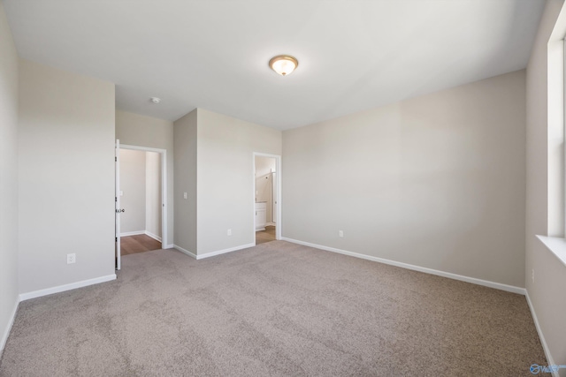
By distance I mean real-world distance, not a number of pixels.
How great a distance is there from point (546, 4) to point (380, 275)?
10.2 feet

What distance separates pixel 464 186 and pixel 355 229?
1.75 metres

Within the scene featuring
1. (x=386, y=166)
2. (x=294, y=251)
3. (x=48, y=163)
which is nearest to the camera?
(x=48, y=163)

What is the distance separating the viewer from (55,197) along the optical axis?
8.73ft

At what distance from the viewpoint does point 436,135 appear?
3.26 m

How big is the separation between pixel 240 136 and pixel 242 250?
7.59 ft

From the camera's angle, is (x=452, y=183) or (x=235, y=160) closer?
(x=452, y=183)

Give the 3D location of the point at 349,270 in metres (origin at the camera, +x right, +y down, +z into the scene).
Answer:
(1.01, 1.24, 3.45)

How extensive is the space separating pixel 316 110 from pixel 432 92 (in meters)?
1.75

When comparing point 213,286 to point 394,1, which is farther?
point 213,286

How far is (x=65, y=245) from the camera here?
2.73m

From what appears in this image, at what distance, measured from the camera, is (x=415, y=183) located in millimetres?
3461

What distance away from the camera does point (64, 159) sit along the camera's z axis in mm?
2715

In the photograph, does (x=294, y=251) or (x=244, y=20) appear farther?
(x=294, y=251)

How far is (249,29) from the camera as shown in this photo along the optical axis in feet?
6.64

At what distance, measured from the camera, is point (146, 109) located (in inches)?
158

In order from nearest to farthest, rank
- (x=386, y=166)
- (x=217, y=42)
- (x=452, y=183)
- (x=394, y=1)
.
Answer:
1. (x=394, y=1)
2. (x=217, y=42)
3. (x=452, y=183)
4. (x=386, y=166)

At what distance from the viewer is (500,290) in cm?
274

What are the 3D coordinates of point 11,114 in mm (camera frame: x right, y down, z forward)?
(-2538, -696, 2143)

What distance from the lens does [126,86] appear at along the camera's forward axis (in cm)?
312

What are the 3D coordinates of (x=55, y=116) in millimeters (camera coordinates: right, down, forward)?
(-2657, -836, 2670)

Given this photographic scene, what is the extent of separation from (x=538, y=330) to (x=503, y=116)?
228cm

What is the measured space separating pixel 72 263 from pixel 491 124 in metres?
5.41
